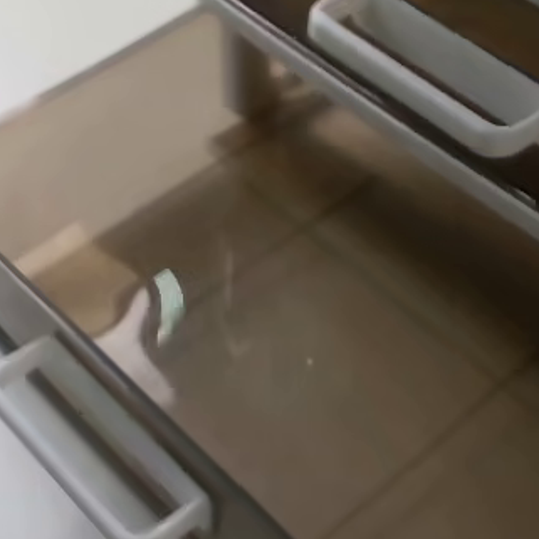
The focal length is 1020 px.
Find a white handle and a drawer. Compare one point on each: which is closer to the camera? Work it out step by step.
White handle: at (44, 355), depth ≈ 40.6 cm
Drawer: at (417, 418), depth ≈ 45.0 cm
Compare the depths: 40.6 < 45.0
Answer: white handle
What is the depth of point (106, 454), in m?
0.430
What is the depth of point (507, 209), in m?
0.381
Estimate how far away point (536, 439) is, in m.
0.439
